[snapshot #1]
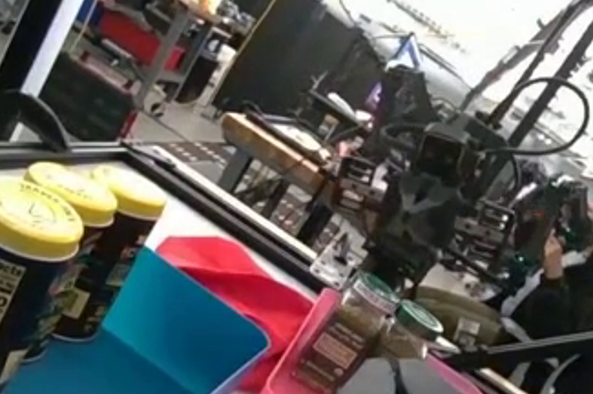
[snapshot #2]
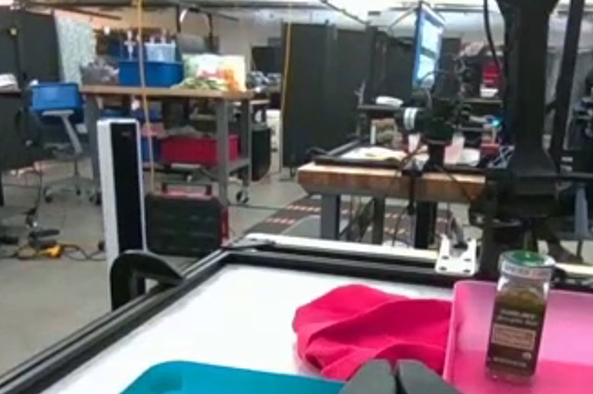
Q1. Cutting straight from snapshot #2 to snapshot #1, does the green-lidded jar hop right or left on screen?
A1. left

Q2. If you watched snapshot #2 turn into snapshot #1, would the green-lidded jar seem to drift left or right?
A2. left

